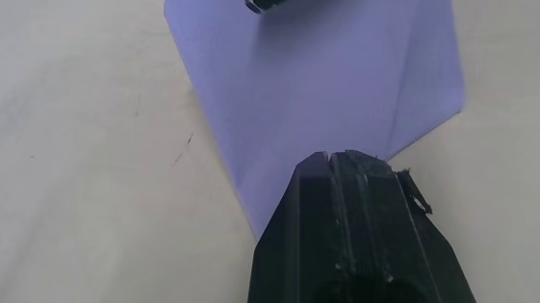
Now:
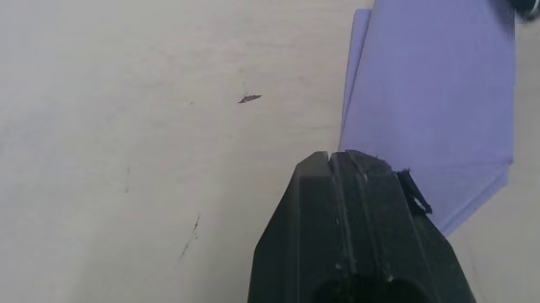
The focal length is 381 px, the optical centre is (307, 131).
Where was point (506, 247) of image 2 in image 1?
[462, 169]
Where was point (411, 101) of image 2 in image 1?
[388, 43]
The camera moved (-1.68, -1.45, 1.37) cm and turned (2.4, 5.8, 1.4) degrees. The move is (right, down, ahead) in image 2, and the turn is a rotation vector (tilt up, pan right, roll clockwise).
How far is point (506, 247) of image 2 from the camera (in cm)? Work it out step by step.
In image 1: (462, 169)
Lens distortion: small
With the camera's turn undone = (462, 169) rotated by (-2.4, -5.8, -1.4) degrees = (420, 180)
Shift in x = 420 - 506 = -86 px
Pixels from centre = 420 - 307 = 113 px
Depth = (focal length * move right - pixels from centre * move ahead) / shift = (381 * (-1.68) - 113 * 1.37) / (-86) = (-640.08 - 154.81) / (-86) = -794.89 / (-86) = 9.2 cm
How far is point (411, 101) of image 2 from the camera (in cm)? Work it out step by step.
In image 1: (388, 43)
Lens distortion: small
With the camera's turn undone = (388, 43) rotated by (-2.4, -5.8, -1.4) degrees = (346, 59)
Shift in x = 346 - 411 = -65 px
Pixels from centre = 346 - 307 = 39 px
Depth = (focal length * move right - pixels from centre * move ahead) / shift = (381 * (-1.68) - 39 * 1.37) / (-65) = (-640.08 - 53.43) / (-65) = -693.51 / (-65) = 10.7 cm
